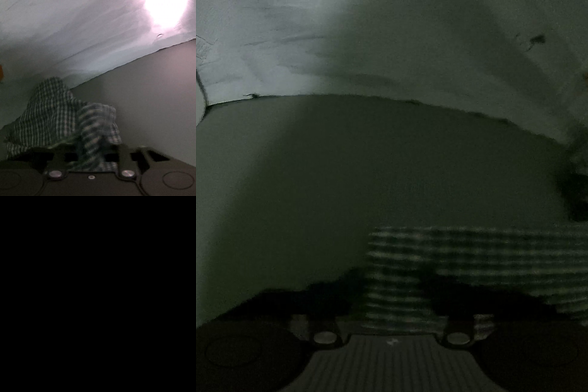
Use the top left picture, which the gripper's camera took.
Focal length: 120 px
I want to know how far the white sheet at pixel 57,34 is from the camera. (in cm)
about 21.2 cm
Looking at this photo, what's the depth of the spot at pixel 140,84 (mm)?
about 261 mm
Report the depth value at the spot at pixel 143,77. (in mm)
about 273 mm
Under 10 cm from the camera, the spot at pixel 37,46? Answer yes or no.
no
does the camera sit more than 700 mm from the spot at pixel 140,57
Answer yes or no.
no
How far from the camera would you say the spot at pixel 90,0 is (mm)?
about 179 mm
